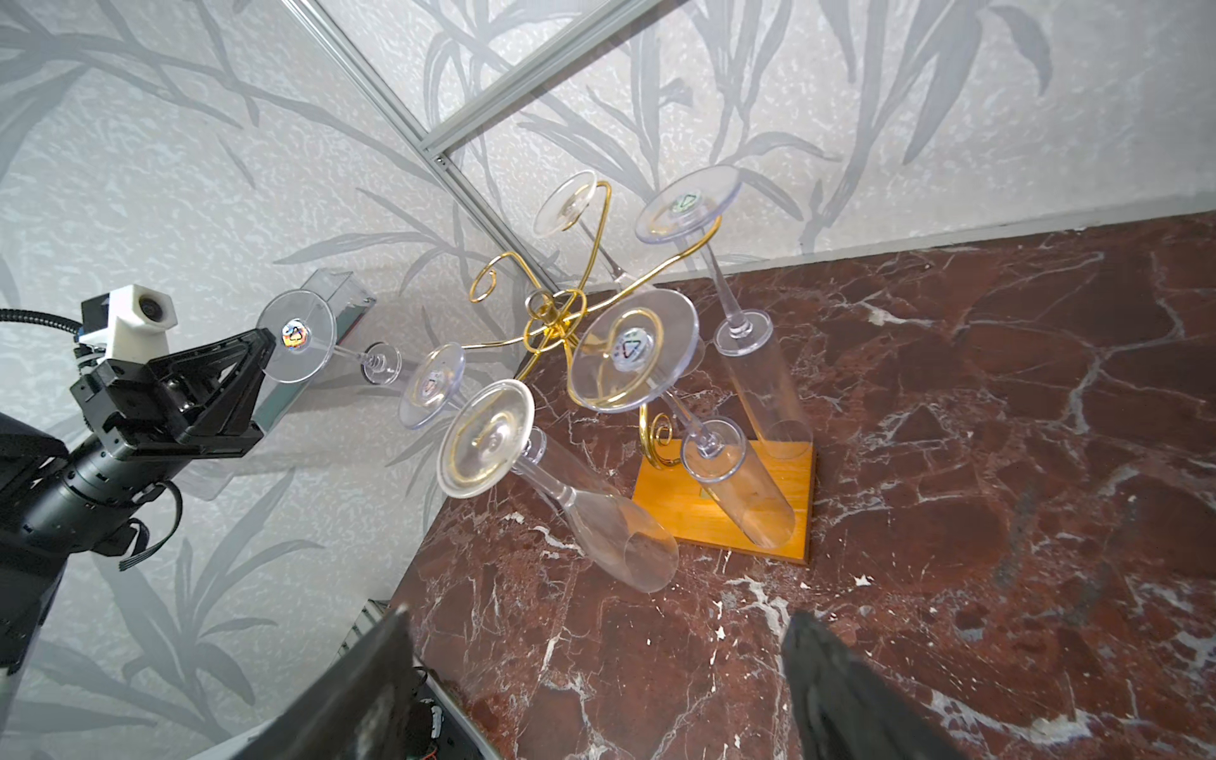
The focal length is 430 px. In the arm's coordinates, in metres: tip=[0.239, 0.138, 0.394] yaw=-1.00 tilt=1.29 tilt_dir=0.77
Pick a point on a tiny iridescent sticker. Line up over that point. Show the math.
Tiny iridescent sticker: at (635, 341)
Spot straight below the gripper: (876, 759)
Error right in the image ≈ -0.003 m
Error up in the image ≈ 0.135 m
Image right, in the arm's axes = (cos(yaw), sin(yaw)) = (cos(-1.00), sin(-1.00)) = (0.540, -0.841)
Image up, in the arm's axes = (-sin(yaw), cos(yaw)) = (0.841, 0.540)
Move = error right × image right + error up × image up = -0.003 × (0.540, -0.841) + 0.135 × (0.841, 0.540) = (0.112, 0.075) m
Target = tip + move = (0.239, 0.138) + (0.112, 0.075) = (0.351, 0.213) m
Length of the move = √(0.112² + 0.075²) = 0.135 m
Lined up to begin with (within 0.02 m)? 0.135 ≥ 0.02, so no
